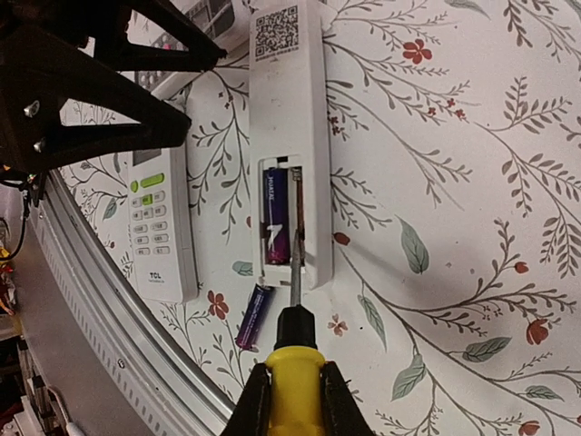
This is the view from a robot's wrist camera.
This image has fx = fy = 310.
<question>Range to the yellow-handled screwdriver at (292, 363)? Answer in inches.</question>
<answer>Its depth is about 3.2 in.</answer>
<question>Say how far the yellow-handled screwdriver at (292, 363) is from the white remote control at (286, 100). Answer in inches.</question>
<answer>That's roughly 4.4 in.</answer>
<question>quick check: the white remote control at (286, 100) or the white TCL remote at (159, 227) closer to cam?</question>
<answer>That would be the white remote control.</answer>
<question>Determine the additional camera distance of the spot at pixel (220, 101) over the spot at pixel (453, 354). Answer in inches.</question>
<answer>Roughly 2.5 in.</answer>
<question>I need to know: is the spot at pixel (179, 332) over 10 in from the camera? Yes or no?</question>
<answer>no</answer>
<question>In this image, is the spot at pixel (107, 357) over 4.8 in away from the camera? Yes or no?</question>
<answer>yes</answer>
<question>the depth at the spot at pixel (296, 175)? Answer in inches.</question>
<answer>The camera is 5.5 in from the spot at pixel (296, 175).</answer>
